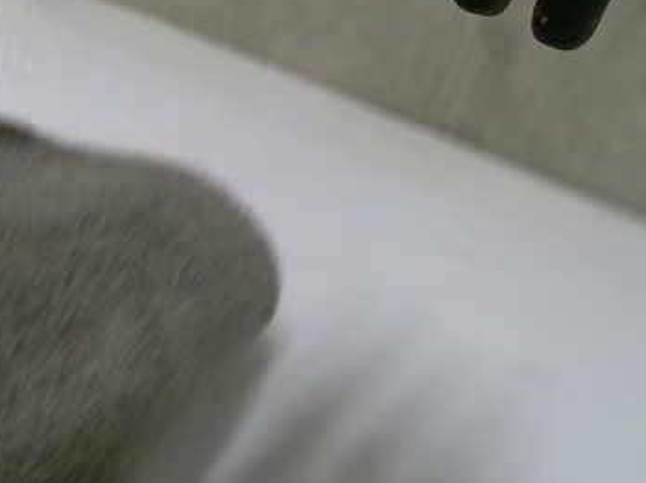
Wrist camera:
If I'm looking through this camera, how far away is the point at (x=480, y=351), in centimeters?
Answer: 35.8 cm.
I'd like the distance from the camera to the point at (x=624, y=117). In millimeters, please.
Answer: Depth: 630 mm.
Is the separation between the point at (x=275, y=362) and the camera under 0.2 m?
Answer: no
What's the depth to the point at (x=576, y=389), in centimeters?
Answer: Maybe 35.1 cm.
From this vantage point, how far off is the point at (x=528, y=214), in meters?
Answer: The point at (x=528, y=214) sits about 0.563 m away.
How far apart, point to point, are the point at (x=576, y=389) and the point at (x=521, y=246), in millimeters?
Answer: About 165 mm apart.
